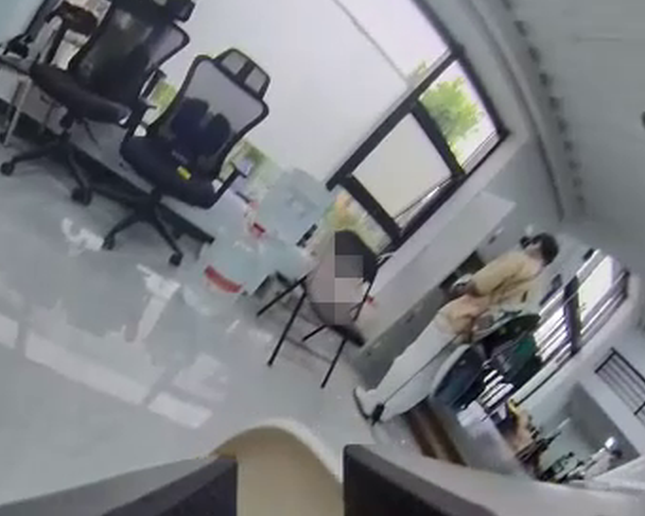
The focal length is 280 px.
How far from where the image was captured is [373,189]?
2451 mm

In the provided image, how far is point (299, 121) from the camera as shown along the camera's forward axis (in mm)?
2047

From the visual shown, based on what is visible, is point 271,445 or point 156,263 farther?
point 156,263

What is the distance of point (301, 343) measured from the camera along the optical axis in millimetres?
1778

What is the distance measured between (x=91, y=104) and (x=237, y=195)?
1.186 metres

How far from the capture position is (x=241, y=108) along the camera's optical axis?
1499mm

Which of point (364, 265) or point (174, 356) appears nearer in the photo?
point (174, 356)

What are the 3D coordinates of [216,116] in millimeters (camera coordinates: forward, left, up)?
(1457, 547, 795)

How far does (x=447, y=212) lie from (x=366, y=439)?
1.977 metres

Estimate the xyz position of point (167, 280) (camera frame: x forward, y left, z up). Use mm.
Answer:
(1232, 734, -89)

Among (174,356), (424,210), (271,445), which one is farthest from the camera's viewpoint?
(424,210)

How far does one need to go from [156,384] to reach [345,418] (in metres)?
1.123

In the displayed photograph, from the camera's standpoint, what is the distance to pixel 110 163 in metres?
1.483

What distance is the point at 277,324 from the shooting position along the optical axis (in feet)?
5.781

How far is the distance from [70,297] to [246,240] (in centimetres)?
72.6

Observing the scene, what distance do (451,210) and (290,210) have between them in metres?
1.573

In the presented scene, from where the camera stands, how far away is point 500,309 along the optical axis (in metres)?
1.584

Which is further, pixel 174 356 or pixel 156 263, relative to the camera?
pixel 156 263

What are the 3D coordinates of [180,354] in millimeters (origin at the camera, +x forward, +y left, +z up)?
(933, 527, -350)

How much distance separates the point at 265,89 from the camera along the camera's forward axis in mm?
1513

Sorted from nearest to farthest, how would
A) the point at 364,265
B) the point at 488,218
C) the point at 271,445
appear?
the point at 271,445 < the point at 364,265 < the point at 488,218

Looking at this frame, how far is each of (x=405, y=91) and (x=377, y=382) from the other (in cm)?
232.3

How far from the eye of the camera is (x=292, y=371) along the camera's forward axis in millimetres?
1449
